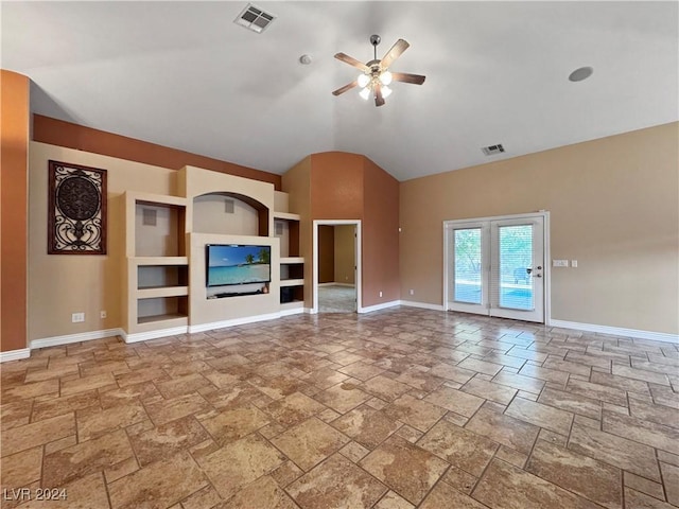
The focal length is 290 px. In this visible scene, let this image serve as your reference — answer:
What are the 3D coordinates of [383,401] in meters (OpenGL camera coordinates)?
(0.40, -1.32, -2.61)

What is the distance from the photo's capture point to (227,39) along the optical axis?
138 inches

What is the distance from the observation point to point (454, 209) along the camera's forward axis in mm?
6672

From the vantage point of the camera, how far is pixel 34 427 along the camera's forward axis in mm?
2225

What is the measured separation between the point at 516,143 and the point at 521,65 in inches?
75.8

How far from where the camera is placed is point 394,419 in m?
2.33

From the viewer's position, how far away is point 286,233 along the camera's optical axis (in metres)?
7.14

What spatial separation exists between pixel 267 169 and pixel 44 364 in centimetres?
516

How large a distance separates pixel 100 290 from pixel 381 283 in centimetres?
542

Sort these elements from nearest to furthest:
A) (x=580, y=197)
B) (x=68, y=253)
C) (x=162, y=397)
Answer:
(x=162, y=397)
(x=68, y=253)
(x=580, y=197)

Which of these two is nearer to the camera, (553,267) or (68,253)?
(68,253)

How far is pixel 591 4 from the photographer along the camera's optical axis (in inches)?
116

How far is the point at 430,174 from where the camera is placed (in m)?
7.05

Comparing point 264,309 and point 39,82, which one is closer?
point 39,82

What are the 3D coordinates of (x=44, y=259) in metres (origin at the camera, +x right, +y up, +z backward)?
(-4.20, -0.07, -4.14)

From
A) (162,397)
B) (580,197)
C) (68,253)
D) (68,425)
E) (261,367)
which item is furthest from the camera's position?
(580,197)

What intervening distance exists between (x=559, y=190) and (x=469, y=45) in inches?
129

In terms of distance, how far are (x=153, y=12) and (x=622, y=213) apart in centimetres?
700

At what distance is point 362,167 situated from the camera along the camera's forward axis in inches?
261

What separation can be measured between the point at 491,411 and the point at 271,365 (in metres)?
2.33

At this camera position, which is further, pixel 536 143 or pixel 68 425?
pixel 536 143

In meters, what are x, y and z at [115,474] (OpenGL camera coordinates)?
(-1.35, -1.33, -1.75)

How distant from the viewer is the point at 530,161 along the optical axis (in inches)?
221
